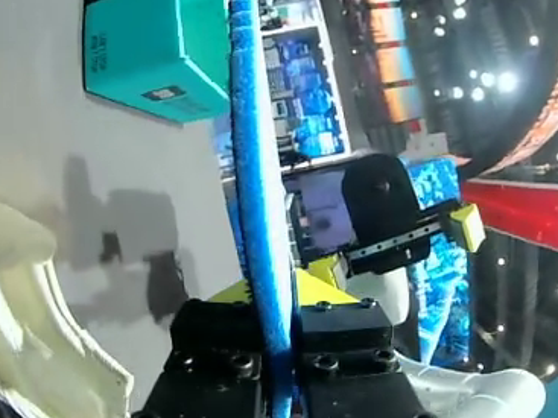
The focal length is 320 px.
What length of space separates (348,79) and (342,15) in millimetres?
1292

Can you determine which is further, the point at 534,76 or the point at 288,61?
the point at 288,61

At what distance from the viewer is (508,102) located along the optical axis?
3.780m

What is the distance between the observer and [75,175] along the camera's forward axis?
0.308 metres

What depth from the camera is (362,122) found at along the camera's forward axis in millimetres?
5692

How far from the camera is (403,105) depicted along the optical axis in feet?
18.318

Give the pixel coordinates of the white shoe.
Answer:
(5, 321)

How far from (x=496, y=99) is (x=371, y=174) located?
5.255 meters

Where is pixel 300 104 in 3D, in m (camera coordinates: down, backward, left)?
(-1.914, -5.673, -0.382)

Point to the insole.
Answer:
(254,140)

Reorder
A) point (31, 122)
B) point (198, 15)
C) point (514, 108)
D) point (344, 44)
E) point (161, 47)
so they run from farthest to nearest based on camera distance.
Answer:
point (344, 44), point (514, 108), point (198, 15), point (161, 47), point (31, 122)

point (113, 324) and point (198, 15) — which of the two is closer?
point (113, 324)

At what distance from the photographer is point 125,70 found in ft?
1.059

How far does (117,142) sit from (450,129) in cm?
614.1

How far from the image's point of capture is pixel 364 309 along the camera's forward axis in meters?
0.074

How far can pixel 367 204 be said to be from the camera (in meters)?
0.286

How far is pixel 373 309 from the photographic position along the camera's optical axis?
74 mm

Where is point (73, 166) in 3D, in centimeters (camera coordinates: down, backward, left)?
(-3.7, -30.6, 23.0)

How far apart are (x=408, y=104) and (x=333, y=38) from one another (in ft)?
6.279
